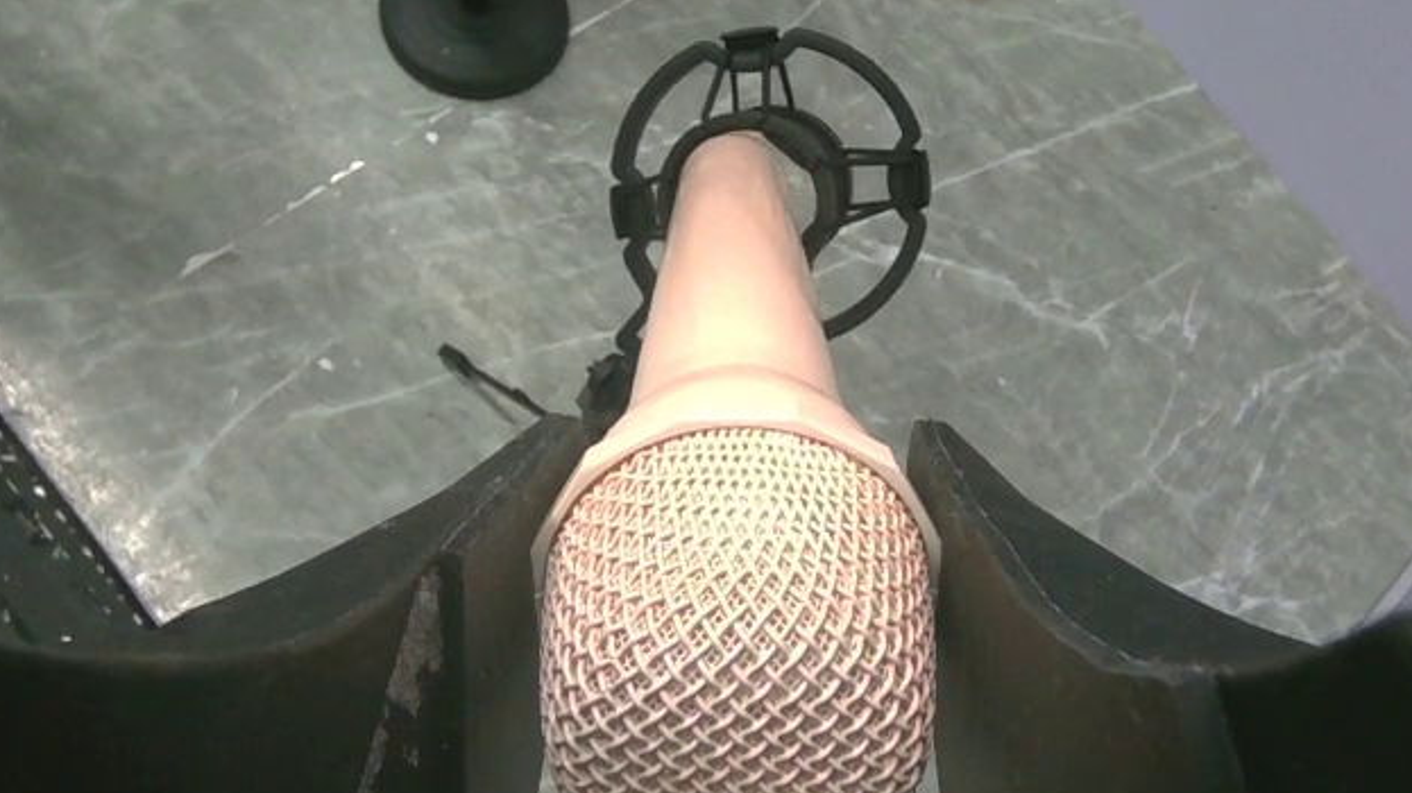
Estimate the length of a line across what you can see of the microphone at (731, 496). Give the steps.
Physical span ~ 4.0 cm
Edges: (560, 496), (916, 496)
Apparent span = 916 - 560 = 356 px
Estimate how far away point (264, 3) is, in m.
0.568
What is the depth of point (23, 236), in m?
0.508
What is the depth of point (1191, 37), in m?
0.687
